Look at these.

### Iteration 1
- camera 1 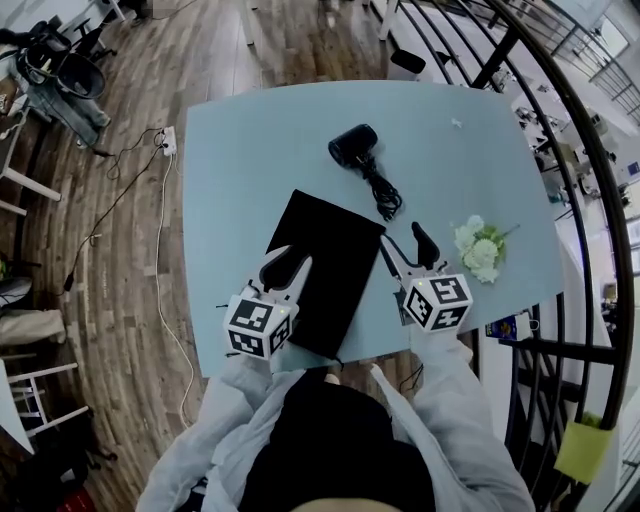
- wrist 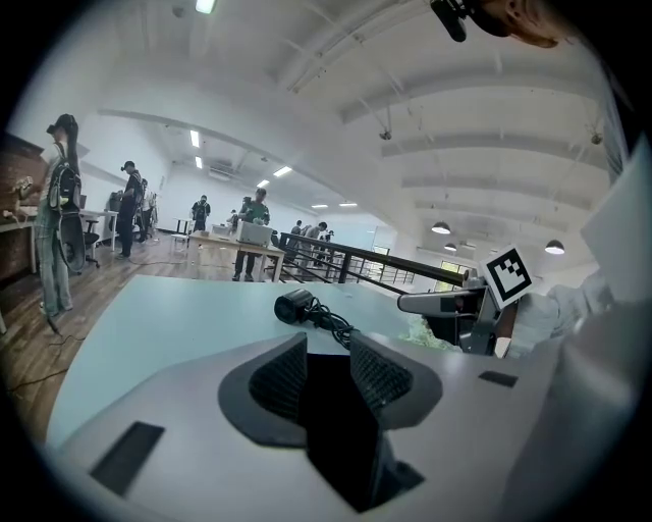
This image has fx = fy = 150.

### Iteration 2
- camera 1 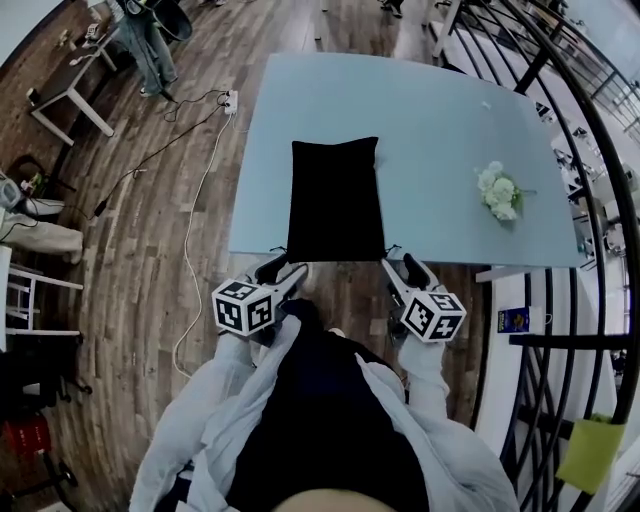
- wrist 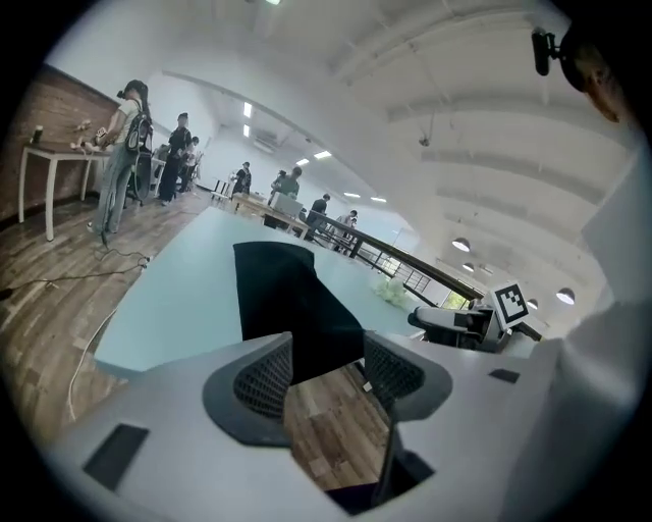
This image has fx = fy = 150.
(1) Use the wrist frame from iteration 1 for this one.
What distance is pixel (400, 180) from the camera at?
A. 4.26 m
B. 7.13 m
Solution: A
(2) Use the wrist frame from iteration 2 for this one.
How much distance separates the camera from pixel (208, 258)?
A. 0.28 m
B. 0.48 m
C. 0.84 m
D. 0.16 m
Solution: A
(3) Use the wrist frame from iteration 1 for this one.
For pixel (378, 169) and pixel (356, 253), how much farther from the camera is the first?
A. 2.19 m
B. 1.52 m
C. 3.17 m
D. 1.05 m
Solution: A
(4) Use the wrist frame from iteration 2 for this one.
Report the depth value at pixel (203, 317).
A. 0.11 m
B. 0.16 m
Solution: B
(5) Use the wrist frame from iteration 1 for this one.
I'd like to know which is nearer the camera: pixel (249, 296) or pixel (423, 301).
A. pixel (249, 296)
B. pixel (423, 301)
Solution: B
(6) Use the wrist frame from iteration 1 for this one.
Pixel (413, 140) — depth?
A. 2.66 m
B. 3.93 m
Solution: A
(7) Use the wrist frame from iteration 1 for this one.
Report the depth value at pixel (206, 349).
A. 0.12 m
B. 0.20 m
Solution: B
